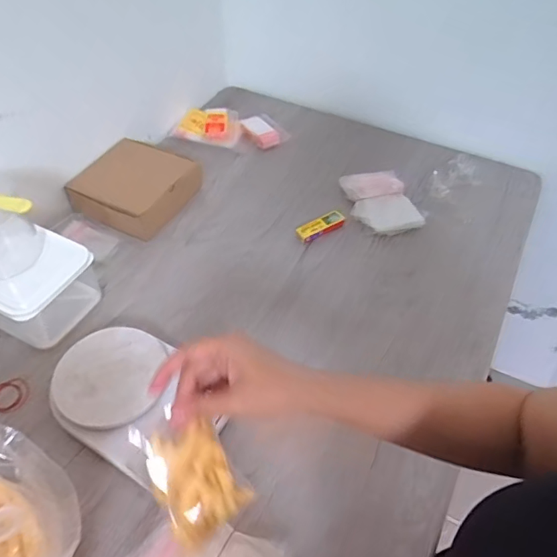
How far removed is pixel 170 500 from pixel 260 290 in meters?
0.377

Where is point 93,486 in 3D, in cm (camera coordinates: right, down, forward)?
(-20.6, 23.1, 54.5)

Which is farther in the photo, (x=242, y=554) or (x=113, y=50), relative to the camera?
(x=113, y=50)

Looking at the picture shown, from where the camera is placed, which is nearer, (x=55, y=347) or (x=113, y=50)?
(x=55, y=347)

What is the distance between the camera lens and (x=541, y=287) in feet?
3.646

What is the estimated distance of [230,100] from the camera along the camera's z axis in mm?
1098

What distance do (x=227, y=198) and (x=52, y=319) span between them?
355 mm

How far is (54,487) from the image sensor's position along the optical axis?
36.8cm

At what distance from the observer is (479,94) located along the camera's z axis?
0.798 meters

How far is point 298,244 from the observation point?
783mm

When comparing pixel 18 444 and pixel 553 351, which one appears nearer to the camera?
pixel 18 444

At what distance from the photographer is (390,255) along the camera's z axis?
76.2cm

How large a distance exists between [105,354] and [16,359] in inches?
5.47

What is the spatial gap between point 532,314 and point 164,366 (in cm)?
106.6

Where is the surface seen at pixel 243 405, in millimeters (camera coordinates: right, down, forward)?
(-26, 95, 367)

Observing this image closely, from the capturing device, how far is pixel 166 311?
2.289ft

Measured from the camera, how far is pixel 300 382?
37.0 cm

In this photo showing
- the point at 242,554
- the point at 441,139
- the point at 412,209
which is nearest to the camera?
the point at 242,554

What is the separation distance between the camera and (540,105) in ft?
2.421

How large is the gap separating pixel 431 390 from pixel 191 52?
1.022 m

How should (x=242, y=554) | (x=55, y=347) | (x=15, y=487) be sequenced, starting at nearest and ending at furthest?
1. (x=15, y=487)
2. (x=242, y=554)
3. (x=55, y=347)

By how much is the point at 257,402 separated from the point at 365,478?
9.17 inches

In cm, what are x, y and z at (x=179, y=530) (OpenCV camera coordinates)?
(-7.3, 18.6, 36.2)
